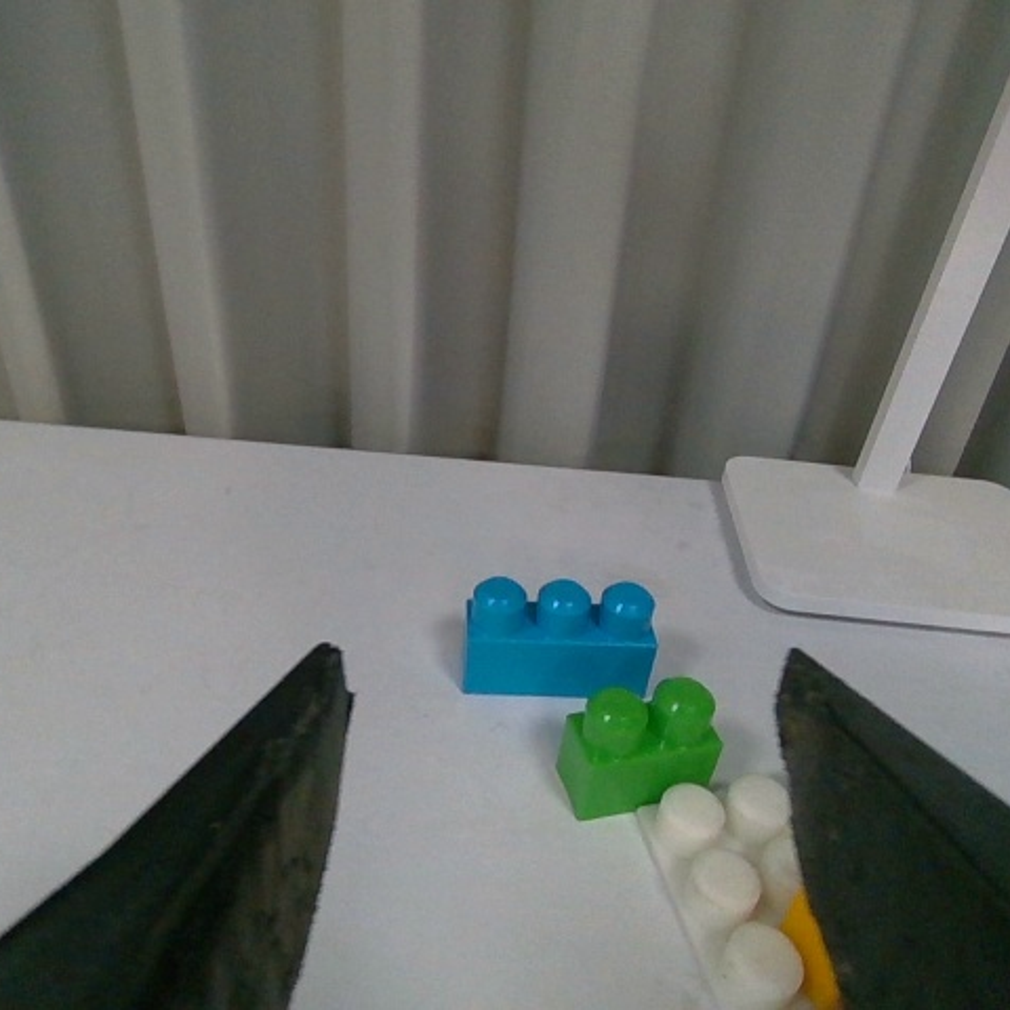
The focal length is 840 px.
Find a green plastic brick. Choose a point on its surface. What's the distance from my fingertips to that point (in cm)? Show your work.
Where the fingertips would meet: pixel (557, 669), depth ≈ 10.2 cm
Green plastic brick: pixel (625, 748), depth ≈ 35.1 cm
Forward = object depth − fingertip depth = 35.1 − 10.2 = 24.9 cm
Right of the fingertips ≈ 5.4 cm
Down from the fingertips ≈ 7.8 cm
Total distance = √(forward² + right² + down²) = √(24.9² + 5.4² + 7.8²) = 26.6 cm
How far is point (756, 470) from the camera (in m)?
0.655
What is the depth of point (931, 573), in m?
0.543
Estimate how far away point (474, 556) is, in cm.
55.5
